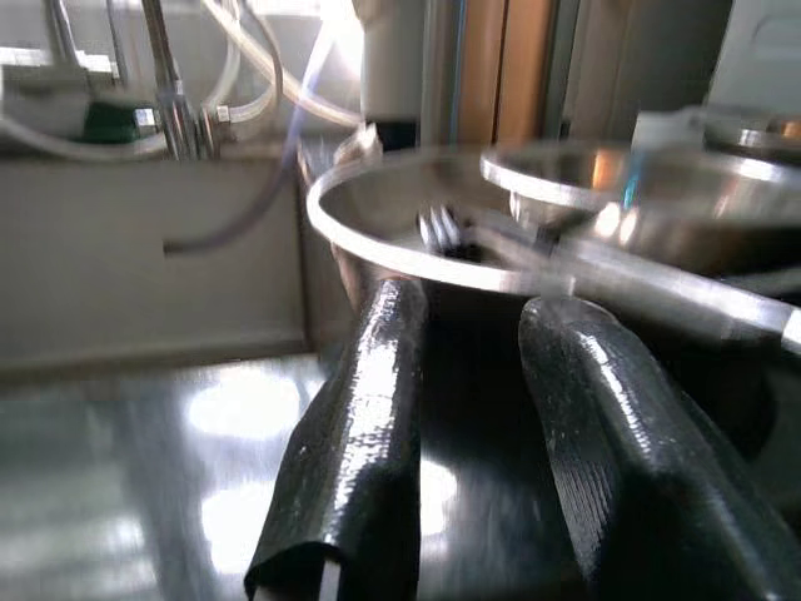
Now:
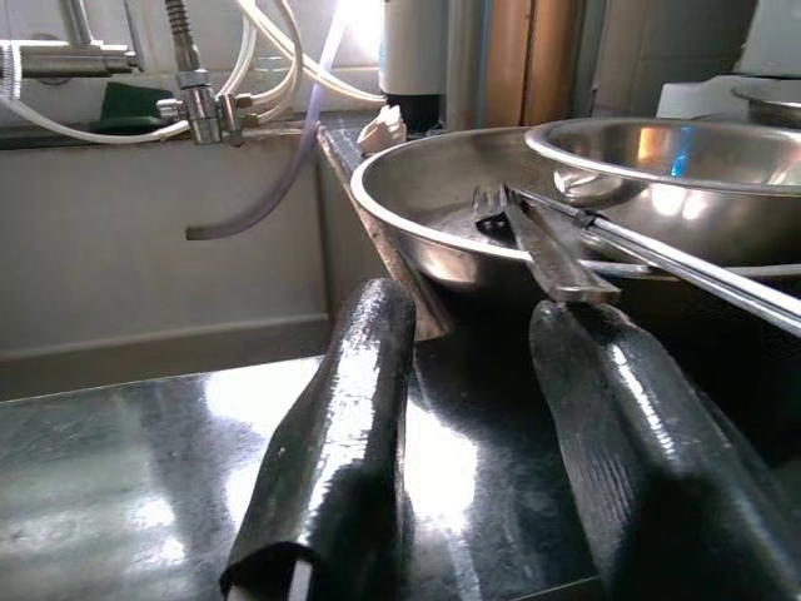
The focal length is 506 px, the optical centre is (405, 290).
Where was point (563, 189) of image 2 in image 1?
[516, 215]
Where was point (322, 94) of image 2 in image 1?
[303, 114]
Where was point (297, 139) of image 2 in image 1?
[277, 158]
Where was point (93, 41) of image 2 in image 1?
[76, 59]
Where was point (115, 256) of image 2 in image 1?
[93, 270]
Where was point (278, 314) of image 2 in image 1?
[256, 331]
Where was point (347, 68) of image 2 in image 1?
[328, 90]
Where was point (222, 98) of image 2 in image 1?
[201, 117]
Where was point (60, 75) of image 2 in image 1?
[43, 91]
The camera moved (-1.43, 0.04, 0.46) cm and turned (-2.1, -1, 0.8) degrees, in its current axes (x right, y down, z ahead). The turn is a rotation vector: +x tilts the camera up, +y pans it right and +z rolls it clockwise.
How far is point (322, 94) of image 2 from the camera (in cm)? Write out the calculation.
In image 1: (303, 114)
Lens distortion: small
Corrected for the turn = (303, 114) rotated by (2.1, 1, -0.8) degrees = (308, 95)
Shift in x = 308 - 322 = -14 px
Pixels from centre = 308 - 405 = -97 px
Depth = (focal length * move right - pixels from centre * move ahead) / shift = (506 * (-1.43) - (-97) * 0.46) / (-14) = (-723.58 - (-44.62)) / (-14) = -678.96 / (-14) = 48.5 cm
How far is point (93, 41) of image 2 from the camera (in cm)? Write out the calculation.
In image 1: (76, 59)
Lens distortion: small
Corrected for the turn = (76, 59) rotated by (2.1, 1, -0.8) degrees = (80, 44)
Shift in x = 80 - 93 = -13 px
Pixels from centre = 80 - 405 = -325 px
Depth = (focal length * move right - pixels from centre * move ahead) / shift = (506 * (-1.43) - (-325) * 0.46) / (-13) = (-723.58 - (-149.5)) / (-13) = -574.08 / (-13) = 44.2 cm
